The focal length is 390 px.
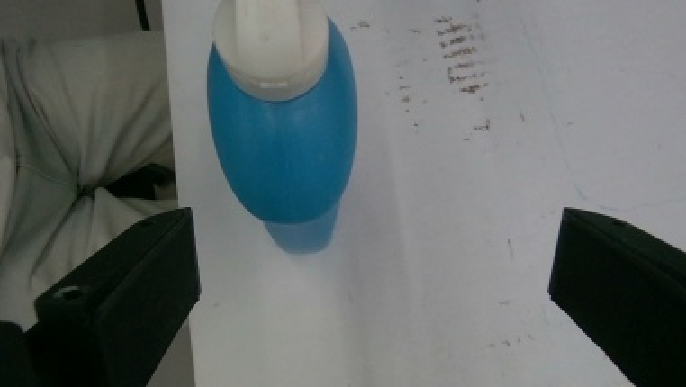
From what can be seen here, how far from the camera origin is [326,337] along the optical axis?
27.1 centimetres

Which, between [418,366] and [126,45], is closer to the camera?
[418,366]

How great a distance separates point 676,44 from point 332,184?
376mm

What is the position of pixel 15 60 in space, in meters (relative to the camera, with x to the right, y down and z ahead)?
(-0.354, -0.144, 0.419)

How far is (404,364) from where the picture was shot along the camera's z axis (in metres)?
0.27

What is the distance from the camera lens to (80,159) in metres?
0.45

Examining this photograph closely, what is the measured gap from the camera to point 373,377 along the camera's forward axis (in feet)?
0.87

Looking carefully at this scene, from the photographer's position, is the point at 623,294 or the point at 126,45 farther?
the point at 126,45

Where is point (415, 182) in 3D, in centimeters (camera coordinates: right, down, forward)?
(5.5, -0.8, 30.1)

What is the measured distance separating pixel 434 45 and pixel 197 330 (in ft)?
0.94

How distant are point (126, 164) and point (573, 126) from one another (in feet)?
1.61

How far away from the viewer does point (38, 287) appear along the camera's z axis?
358mm

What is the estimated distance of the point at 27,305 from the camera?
0.35 metres

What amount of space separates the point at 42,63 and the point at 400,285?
44.8 cm

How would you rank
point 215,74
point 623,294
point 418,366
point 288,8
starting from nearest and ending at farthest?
point 623,294, point 288,8, point 215,74, point 418,366

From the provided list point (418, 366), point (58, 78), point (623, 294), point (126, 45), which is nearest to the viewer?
point (623, 294)

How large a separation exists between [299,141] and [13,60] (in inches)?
18.39

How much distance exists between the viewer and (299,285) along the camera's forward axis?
0.914 ft

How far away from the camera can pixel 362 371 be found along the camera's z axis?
0.874ft

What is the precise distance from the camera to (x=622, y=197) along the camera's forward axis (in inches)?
12.04

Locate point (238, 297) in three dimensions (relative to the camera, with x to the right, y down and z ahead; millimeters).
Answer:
(-74, 74, 275)

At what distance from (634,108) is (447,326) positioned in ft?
0.78

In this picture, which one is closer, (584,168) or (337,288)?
(337,288)
